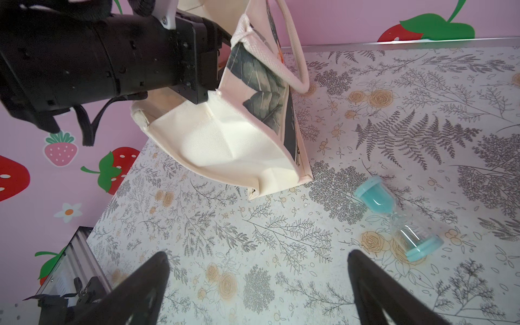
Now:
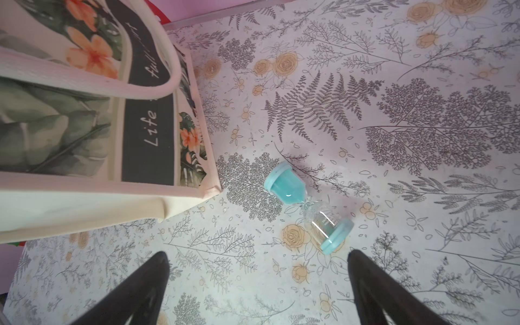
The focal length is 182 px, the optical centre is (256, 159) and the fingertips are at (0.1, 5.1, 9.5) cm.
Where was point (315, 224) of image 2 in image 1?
[403, 233]
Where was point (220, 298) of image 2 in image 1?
[291, 277]
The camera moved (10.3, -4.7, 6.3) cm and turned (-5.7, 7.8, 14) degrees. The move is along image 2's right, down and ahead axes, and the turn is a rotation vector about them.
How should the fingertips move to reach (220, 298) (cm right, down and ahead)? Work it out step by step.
Match in image 1: (291, 277)
Lens distortion: small
With the camera's turn undone = (291, 277) rotated by (5.7, -7.8, -14) degrees = (288, 242)
Parallax in x = 288 - 220 = 68 px
Pixels from centre = 288 - 256 = 32 px
Depth = (focal length * move right - pixels from centre * move ahead) / parallax = (182 * 10.3 - 32 * 6.3) / 68 = (1874.6 - 201.6) / 68 = 1673 / 68 = 24.6 cm
Right of the camera ≈ -4.9 cm
Down from the camera ≈ 17.5 cm
Offset = (right, down, depth) - fingertips = (-4.9, 17.5, 24.6) - (0.1, 5.1, 9.5) = (-5.0, 12.4, 15.1) cm
Would the fingertips close on that exact spot? no
